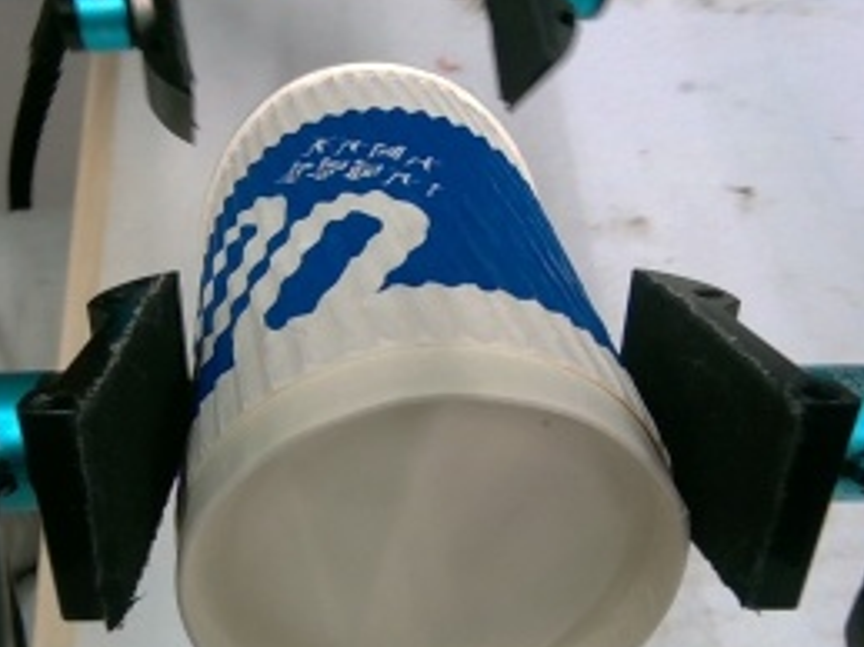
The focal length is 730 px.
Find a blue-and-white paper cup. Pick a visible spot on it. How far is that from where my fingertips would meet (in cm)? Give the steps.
Where the fingertips would meet: at (404, 404), depth ≈ 11.2 cm
Blue-and-white paper cup: at (432, 521), depth ≈ 7.6 cm
Forward = object depth − fingertip depth = 7.6 − 11.2 = -3.6 cm
Right of the fingertips ≈ 0.0 cm
Down from the fingertips ≈ 1.0 cm
Distance = √(forward² + right² + down²) = √((-3.6)² + 0.0² + 1.0²) = 3.7 cm
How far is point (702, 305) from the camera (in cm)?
8.6
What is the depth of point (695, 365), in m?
0.082
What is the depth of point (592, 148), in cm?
30.4
